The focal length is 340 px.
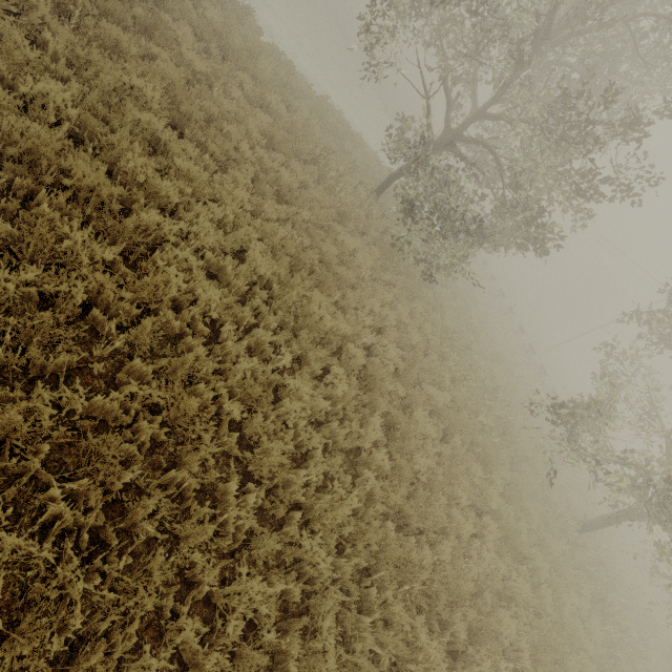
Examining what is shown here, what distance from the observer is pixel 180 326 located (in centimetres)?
470

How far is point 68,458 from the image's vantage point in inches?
127

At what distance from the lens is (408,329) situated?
10.3 m

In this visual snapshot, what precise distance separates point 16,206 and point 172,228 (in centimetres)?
173

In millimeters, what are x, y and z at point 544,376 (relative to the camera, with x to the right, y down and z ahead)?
(16157, 3134, 26047)

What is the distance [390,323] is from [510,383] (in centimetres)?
1013

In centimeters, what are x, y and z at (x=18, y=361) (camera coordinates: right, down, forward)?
(-307, 25, 325)

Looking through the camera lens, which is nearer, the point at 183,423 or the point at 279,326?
the point at 183,423

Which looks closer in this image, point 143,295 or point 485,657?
point 143,295

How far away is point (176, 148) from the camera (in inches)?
245

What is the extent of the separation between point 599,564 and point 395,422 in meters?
11.9

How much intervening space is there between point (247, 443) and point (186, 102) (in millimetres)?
7000

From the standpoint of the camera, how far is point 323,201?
10211mm

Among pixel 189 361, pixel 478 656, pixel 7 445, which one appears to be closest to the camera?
pixel 7 445

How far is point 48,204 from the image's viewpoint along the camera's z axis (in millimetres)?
4066

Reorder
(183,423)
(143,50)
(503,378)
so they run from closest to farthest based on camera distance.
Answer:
(183,423)
(143,50)
(503,378)

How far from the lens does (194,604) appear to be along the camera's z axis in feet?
11.2

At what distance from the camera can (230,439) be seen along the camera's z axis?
170 inches

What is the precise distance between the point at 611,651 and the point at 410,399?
10.0 metres

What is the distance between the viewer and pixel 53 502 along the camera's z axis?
9.62 ft

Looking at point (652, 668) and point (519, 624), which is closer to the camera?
point (519, 624)

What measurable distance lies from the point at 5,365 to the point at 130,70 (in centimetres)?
611

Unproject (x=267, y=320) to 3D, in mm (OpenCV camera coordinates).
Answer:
(-1235, -273, 6031)
